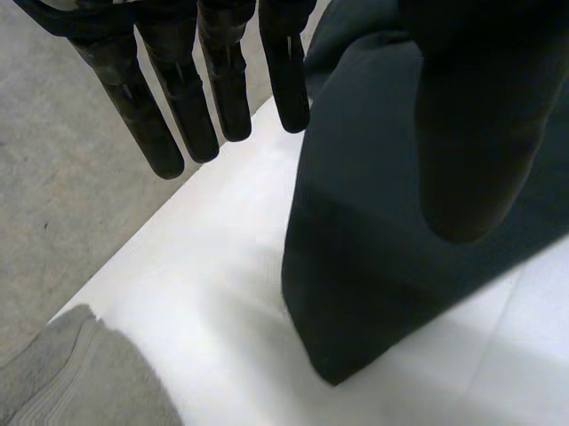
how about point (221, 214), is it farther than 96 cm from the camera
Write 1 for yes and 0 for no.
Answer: 0
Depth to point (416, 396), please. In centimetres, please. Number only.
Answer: 15.0
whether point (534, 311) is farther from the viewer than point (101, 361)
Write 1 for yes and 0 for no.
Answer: 0
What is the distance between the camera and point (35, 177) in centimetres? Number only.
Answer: 49.1
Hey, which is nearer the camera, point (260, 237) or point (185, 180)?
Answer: point (260, 237)
